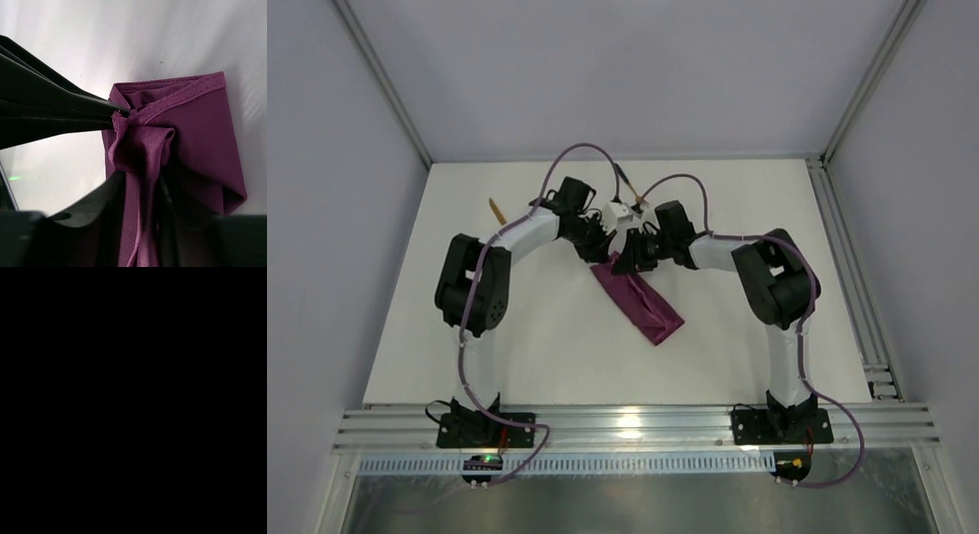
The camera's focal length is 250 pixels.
**Question:** Is the napkin at [206, 134] left or right of the gripper, and by how much?
A: 1.3 in left
B: 1.3 in right
**Answer:** B

